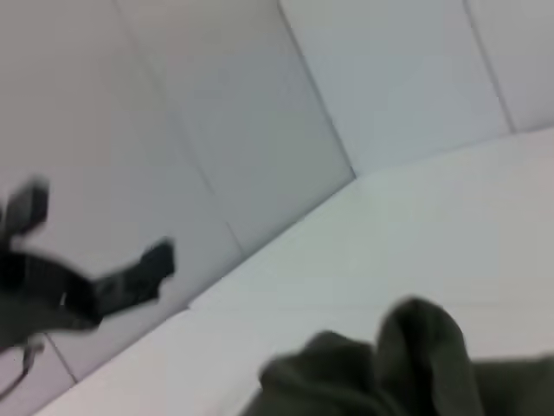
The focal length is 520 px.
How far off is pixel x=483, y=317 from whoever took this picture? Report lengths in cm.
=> Pixel x=483, y=317 lies at roughly 46.4 cm from the camera.
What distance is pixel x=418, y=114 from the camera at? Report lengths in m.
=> The z-distance from the camera to pixel x=418, y=114 is 1.103 m.
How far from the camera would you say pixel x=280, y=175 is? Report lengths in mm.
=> Pixel x=280, y=175 is at a depth of 1144 mm.
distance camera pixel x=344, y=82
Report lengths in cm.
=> Relative to the camera, pixel x=344, y=82 sits at a depth of 118.1 cm.
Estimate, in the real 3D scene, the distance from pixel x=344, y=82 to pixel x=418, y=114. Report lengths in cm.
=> Pixel x=344, y=82 and pixel x=418, y=114 are 18.5 cm apart.
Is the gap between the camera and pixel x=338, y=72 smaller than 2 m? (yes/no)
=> Yes.
